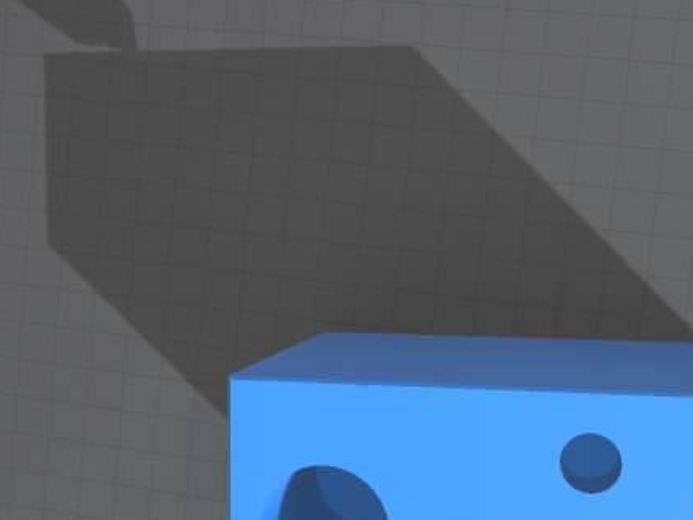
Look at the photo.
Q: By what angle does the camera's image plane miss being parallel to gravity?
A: 76°
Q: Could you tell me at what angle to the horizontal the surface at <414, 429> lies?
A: 0°
